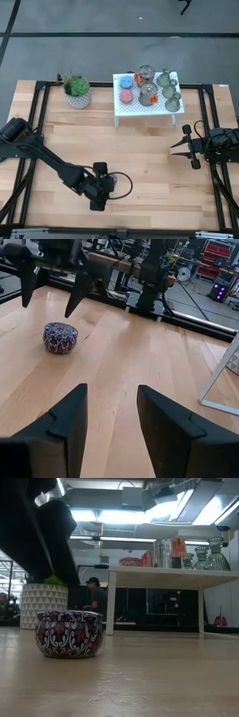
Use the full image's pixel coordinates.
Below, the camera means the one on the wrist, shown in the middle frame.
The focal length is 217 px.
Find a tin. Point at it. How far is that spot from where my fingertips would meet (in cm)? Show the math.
Where the fingertips would meet: at (115, 394), depth: about 10.9 cm
Tin: at (60, 337), depth: about 37.0 cm
Ahead = object depth - fingertip depth = 37.0 - 10.9 = 26.1 cm
Right of the fingertips: about -6.8 cm
Down from the fingertips: about -5.3 cm
Straight-line distance = sqrt(ahead^2 + right^2 + down^2) = sqrt(26.1^2 + (-6.8)^2 + (-5.3)^2) = 27.5 cm
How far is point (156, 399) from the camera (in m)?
0.09
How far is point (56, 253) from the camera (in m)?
0.36
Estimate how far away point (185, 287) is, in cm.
422.2
